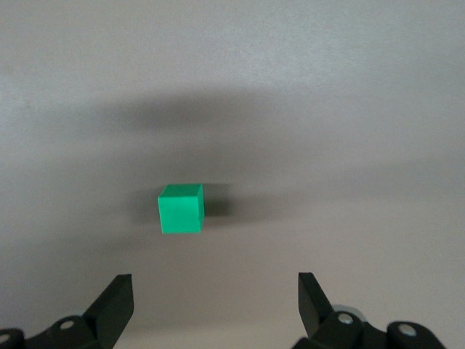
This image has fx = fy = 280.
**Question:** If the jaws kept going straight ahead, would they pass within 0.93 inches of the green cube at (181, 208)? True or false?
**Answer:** false

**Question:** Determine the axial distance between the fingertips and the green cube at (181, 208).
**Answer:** about 8 centimeters

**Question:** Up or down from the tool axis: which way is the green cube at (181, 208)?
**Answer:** up

